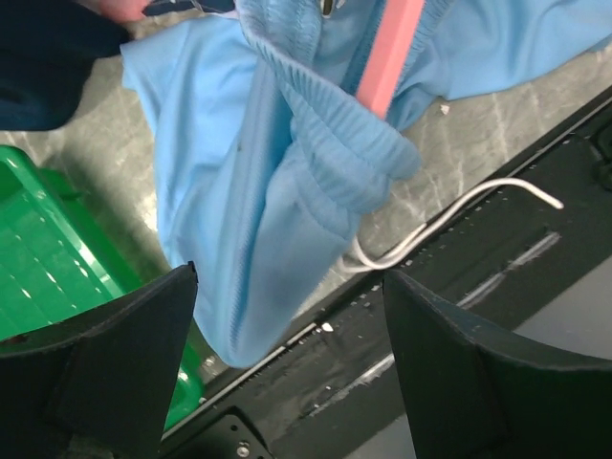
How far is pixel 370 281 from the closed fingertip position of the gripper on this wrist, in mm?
210

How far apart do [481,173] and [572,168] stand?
0.084 m

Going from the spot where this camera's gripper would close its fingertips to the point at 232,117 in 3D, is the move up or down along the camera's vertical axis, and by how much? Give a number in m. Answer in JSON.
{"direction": "up", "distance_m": 0.116}

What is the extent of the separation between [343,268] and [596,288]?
0.791ft

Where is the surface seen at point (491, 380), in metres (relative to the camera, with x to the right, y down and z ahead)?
(0.032, 0.026, 0.064)

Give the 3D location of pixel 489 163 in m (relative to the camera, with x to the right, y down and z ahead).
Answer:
(0.167, -0.062, 0.337)

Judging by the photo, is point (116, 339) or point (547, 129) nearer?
point (116, 339)

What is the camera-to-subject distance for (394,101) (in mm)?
308

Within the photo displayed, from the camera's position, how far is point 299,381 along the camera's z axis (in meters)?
0.352

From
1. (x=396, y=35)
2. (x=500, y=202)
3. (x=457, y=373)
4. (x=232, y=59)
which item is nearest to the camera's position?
(x=457, y=373)

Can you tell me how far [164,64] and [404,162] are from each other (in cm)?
23.9

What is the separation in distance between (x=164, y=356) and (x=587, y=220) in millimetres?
383

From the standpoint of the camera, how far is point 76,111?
321 millimetres

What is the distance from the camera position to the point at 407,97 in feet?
1.002

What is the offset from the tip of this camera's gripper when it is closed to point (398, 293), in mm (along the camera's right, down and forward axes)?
(38, 3, -21)

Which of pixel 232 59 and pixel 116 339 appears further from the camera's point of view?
pixel 232 59

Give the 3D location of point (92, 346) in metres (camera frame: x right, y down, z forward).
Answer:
(-0.044, 0.024, 0.078)

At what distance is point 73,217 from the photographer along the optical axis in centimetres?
27.8

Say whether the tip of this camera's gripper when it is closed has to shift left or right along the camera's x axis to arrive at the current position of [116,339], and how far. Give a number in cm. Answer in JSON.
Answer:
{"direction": "left", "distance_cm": 3.8}

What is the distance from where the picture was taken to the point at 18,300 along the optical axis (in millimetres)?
337

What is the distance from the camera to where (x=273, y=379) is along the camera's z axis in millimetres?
352

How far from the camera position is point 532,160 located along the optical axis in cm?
33.8

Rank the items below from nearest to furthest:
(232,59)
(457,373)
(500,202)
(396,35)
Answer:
(457,373) → (396,35) → (232,59) → (500,202)

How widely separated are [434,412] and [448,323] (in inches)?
0.91

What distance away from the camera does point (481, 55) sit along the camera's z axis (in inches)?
12.58

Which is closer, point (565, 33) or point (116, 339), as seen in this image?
point (116, 339)

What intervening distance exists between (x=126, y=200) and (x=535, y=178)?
37.0 centimetres
